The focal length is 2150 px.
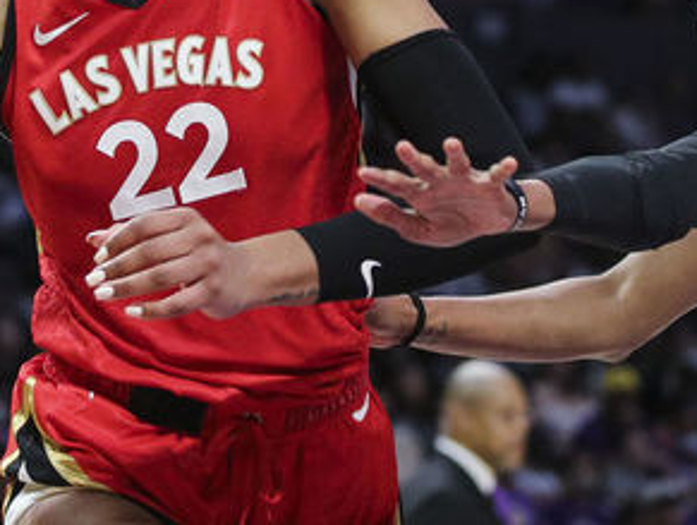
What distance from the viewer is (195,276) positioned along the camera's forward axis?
294 centimetres

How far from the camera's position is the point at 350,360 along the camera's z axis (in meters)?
3.72

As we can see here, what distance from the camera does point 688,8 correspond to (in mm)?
21204

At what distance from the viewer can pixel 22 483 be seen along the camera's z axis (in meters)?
3.73

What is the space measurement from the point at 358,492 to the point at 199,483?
292 mm

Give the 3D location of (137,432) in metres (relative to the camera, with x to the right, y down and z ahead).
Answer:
(-0.35, 0.28, 3.57)

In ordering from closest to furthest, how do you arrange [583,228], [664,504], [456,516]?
1. [583,228]
2. [456,516]
3. [664,504]

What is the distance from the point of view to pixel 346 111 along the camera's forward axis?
368 cm

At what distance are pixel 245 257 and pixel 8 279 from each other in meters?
10.8

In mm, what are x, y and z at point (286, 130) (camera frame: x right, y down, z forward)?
(-102, -217, 3542)

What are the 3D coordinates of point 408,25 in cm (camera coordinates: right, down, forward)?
(10, -38, 347)

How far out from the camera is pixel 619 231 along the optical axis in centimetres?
314

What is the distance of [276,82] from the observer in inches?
139

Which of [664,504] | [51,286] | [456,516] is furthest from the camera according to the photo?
[664,504]

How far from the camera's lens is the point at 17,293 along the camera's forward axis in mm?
13565

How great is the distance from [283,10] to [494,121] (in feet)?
1.35

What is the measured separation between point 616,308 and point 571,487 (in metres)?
9.10

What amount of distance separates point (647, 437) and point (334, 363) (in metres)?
11.1

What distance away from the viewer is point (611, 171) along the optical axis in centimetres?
319

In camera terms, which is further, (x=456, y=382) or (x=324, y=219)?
(x=456, y=382)

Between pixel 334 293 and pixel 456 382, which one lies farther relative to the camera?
pixel 456 382

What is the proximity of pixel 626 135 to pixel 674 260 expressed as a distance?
1432 cm

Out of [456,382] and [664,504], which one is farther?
[664,504]
